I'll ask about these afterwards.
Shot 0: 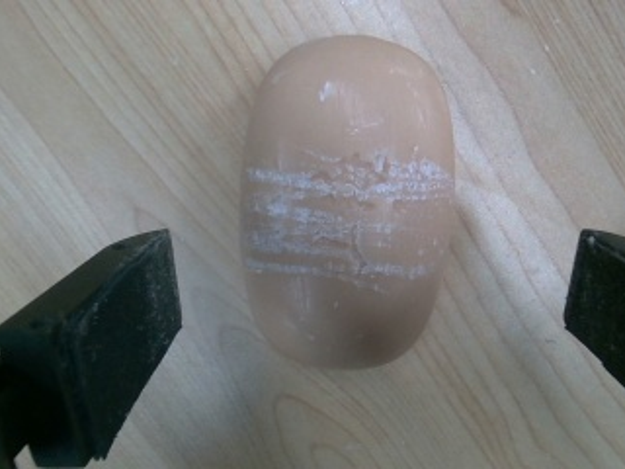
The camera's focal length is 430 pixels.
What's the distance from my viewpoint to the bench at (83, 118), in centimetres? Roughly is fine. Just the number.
14
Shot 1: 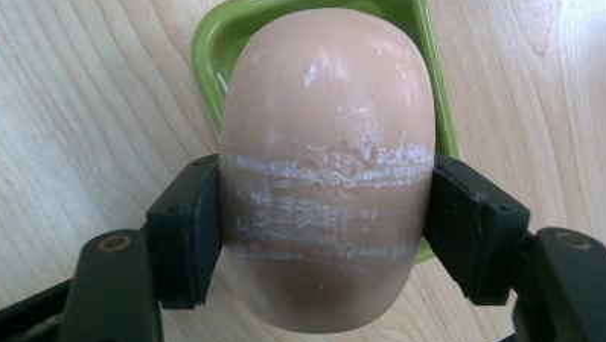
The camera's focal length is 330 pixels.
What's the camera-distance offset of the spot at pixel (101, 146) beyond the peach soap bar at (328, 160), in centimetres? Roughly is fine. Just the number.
8
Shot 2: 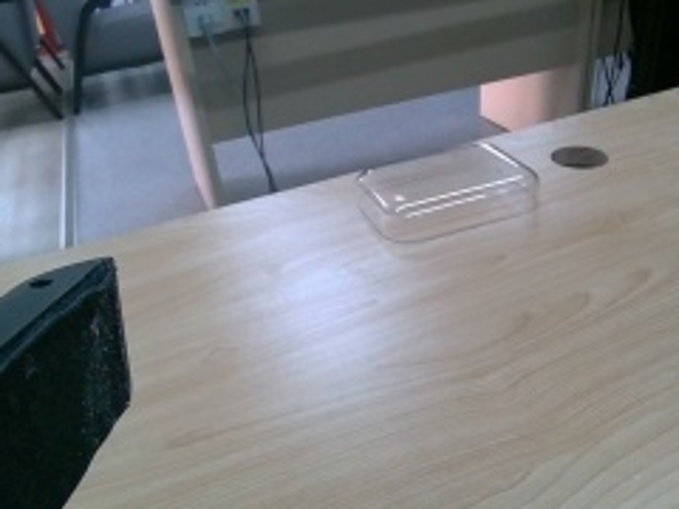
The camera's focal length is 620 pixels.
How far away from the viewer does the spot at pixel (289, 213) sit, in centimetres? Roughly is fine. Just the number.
50
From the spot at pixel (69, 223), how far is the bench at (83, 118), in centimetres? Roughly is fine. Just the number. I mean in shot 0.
3
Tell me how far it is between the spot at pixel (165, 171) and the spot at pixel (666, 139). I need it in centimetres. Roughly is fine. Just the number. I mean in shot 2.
193
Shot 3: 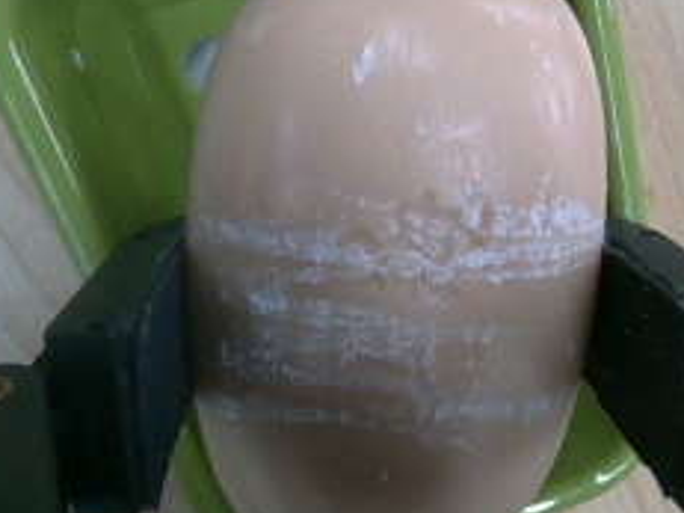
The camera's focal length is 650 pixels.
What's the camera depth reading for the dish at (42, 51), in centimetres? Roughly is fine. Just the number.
9
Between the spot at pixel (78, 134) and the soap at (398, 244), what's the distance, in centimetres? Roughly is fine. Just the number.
5
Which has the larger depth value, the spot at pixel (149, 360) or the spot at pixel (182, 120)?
spot at pixel (182, 120)
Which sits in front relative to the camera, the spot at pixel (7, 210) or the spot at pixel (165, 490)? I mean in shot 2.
spot at pixel (165, 490)
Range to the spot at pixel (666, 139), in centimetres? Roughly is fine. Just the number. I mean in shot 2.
53
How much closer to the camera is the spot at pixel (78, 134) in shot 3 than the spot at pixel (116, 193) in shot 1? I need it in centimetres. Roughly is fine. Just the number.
6
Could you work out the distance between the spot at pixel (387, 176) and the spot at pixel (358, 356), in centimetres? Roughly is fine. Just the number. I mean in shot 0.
5
